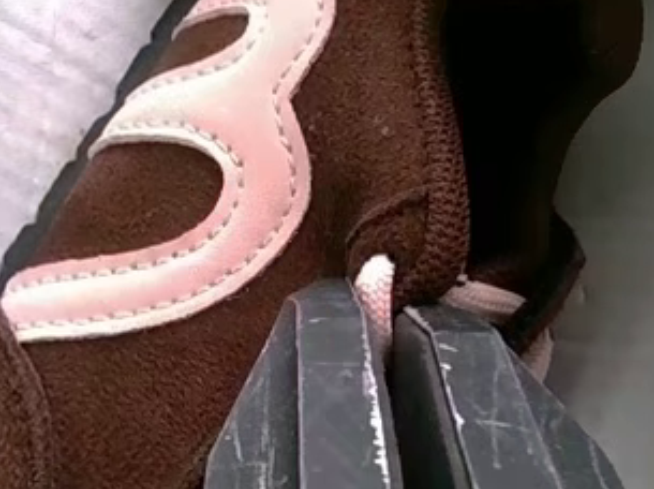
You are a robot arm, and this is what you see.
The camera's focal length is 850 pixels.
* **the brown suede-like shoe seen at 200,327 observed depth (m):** 0.109
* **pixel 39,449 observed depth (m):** 0.107
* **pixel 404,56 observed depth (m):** 0.106
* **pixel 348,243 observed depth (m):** 0.104
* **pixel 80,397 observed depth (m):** 0.109
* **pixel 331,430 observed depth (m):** 0.067
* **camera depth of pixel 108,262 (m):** 0.114
